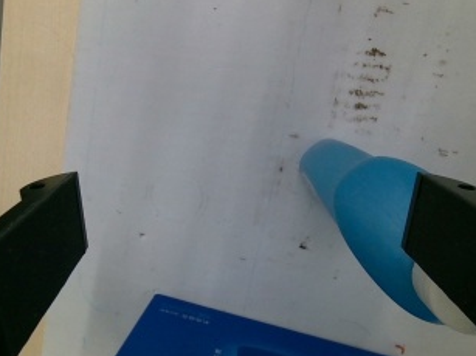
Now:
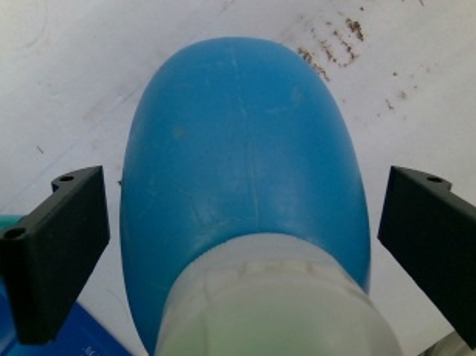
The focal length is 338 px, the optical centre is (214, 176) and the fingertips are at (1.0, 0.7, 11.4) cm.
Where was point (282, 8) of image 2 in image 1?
[321, 79]
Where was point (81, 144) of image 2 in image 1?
[263, 240]
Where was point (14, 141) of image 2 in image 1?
[226, 264]
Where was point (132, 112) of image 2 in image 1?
[278, 201]
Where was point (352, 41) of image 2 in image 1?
[379, 60]
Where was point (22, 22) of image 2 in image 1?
[189, 197]
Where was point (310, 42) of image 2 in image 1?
[353, 82]
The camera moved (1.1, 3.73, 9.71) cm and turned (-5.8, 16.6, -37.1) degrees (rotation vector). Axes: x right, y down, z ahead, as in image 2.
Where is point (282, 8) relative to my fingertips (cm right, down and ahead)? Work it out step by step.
In image 1: (321, 79)
Lens distortion: small
With the camera's turn undone = (321, 79) rotated by (5.8, -16.6, 37.1) degrees = (272, 103)
Disparity in y = 103 − 8 = 95 px
Pixels from centre = 103 − 176 = -73 px
Depth = (focal length × move down − pixels from centre × move ahead) / disparity = (338 × 3.73 − (-73) × 9.71) / 95 = (1260.74 − (-708.83)) / 95 = 1969.57 / 95 = 20.7 cm
Right of the camera = (x − centre x) × depth / focal length = (282 − 214) × 20.7 / 338 = 4.2 cm
Down from the camera = (y − centre y) × depth / focal length = (8 − 176) × 20.7 / 338 = -10.3 cm
Offset = (right, down, depth) − fingertips = (4.2, -10.3, 20.7) − (1.0, 0.7, 11.4) = (3.2, -11.0, 9.3) cm
Between the fingers? no
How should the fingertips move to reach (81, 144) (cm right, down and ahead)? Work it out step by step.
In image 1: (263, 240)
Lens distortion: small
With the camera's turn undone = (263, 240) rotated by (5.8, -16.6, 37.1) degrees = (133, 194)
Disparity in x = 133 − 81 = 52 px
Pixels from centre = 133 − 214 = -81 px
Depth = (focal length × move right − pixels from centre × move ahead) / disparity = (338 × 1.1 − (-81) × 9.71) / 52 = (371.8 − (-786.51)) / 52 = 1158.31 / 52 = 22.3 cm
Right of the camera = (x − centre x) × depth / focal length = (81 − 214) × 22.3 / 338 = -8.8 cm
Down from the camera = (y − centre y) × depth / focal length = (144 − 176) × 22.3 / 338 = -2.1 cm
Offset = (right, down, depth) − fingertips = (-8.8, -2.1, 22.3) − (1.0, 0.7, 11.4) = (-9.8, -2.8, 10.9) cm
Between the fingers? no
